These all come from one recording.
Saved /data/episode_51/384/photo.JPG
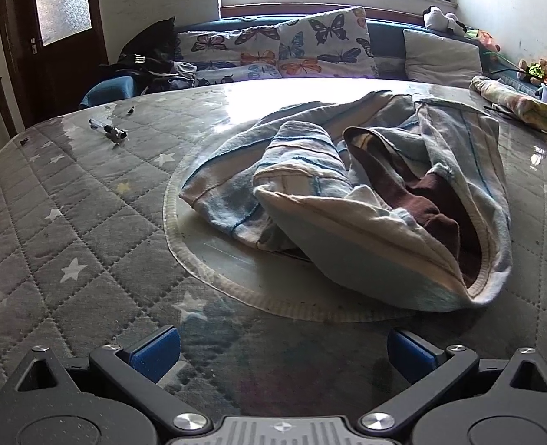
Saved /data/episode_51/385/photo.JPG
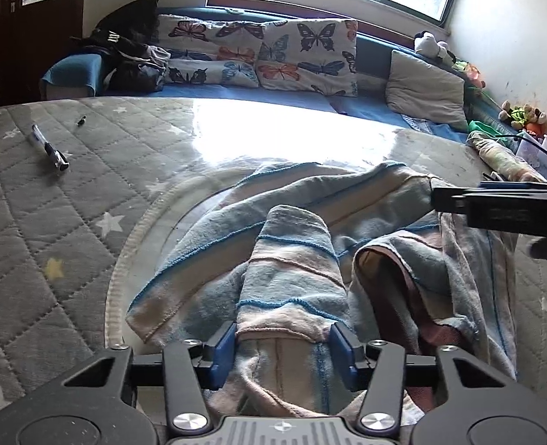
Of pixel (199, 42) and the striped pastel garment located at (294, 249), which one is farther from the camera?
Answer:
Pixel (199, 42)
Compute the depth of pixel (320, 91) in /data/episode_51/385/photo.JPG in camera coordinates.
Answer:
1.656 metres
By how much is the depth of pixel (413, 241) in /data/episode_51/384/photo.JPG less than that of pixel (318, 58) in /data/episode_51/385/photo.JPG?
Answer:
1.481 metres
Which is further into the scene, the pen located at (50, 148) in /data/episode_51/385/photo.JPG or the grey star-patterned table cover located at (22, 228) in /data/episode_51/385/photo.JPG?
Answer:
The pen
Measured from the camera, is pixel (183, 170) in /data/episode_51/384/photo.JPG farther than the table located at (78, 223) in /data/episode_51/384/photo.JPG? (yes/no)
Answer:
Yes
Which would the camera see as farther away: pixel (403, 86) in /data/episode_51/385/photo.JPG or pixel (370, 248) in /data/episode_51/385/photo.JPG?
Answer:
Pixel (403, 86) in /data/episode_51/385/photo.JPG
